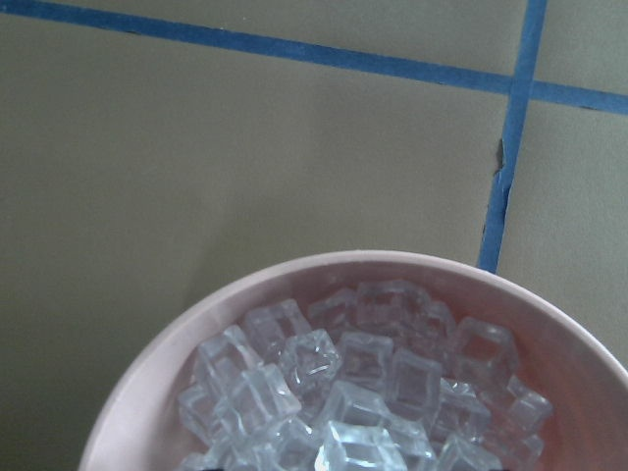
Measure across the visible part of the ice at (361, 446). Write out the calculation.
Actual size ≈ 2.7 cm
Edge pixels: (322, 446), (394, 446)
Size in pixels = 394 - 322 = 72 px
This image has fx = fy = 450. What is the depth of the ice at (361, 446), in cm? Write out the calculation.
Distance from the camera = focal length × actual size / size in pixels = 450 × 2.7 / 72 = 16.9 cm
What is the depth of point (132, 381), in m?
0.150
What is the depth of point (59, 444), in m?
0.251
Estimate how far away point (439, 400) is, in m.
0.189
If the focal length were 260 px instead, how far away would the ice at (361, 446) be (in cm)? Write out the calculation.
Distance from the camera = focal length × actual size / size in pixels = 260 × 2.7 / 72 = 9.8 cm
